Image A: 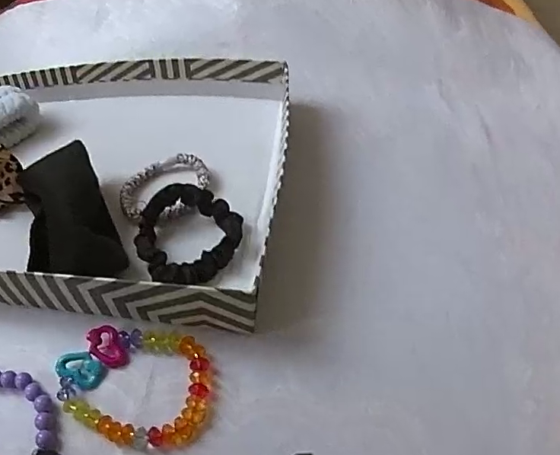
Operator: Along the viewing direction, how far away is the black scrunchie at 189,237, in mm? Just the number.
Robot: 271
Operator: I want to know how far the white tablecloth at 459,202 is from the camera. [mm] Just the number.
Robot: 309
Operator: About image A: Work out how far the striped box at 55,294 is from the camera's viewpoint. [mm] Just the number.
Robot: 215
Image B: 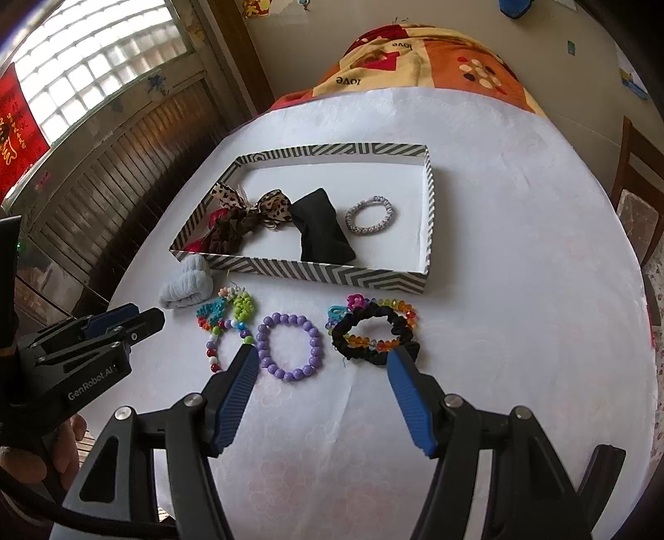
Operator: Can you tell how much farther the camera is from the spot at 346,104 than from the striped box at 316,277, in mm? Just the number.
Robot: 154
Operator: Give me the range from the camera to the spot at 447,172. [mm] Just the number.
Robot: 314
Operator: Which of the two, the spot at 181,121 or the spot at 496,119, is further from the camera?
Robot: spot at 181,121
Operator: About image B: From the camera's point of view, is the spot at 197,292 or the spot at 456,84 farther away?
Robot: spot at 456,84
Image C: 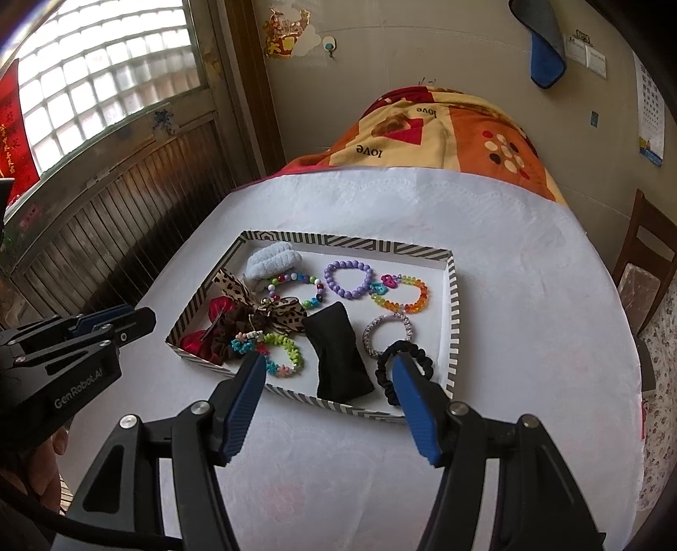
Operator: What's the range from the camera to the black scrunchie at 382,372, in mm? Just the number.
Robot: 253
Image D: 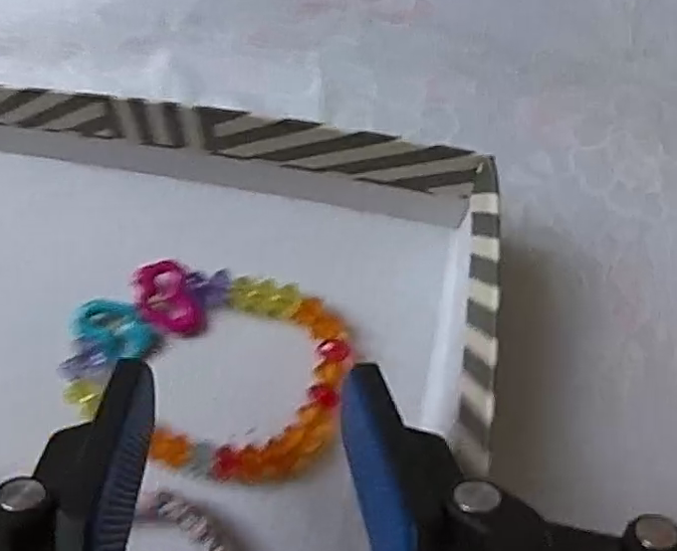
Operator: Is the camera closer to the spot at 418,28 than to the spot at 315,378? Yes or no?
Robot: no
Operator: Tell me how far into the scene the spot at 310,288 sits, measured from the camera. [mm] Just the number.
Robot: 177
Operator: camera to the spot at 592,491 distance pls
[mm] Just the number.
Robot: 155
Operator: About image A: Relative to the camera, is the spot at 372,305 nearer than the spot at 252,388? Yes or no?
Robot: no
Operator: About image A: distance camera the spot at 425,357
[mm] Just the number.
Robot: 227
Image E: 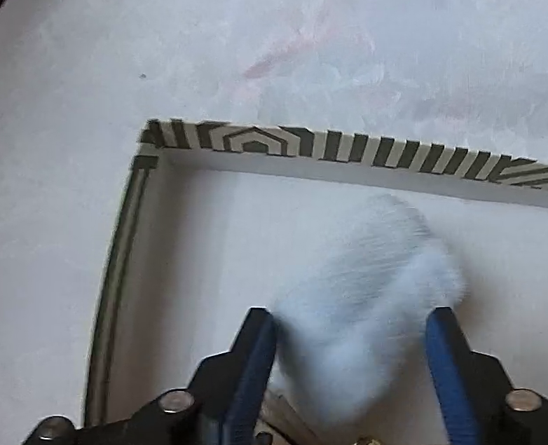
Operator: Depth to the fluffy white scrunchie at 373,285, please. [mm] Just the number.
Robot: 131
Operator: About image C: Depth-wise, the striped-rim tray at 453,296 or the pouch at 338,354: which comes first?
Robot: pouch
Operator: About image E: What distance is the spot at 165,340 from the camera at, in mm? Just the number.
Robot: 164
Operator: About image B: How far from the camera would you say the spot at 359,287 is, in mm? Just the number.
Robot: 250
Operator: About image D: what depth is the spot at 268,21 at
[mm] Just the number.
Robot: 202
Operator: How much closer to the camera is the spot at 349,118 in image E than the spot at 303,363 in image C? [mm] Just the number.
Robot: 78
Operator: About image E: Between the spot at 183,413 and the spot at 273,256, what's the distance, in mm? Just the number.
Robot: 103
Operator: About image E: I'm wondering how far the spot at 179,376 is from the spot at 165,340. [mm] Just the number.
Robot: 15
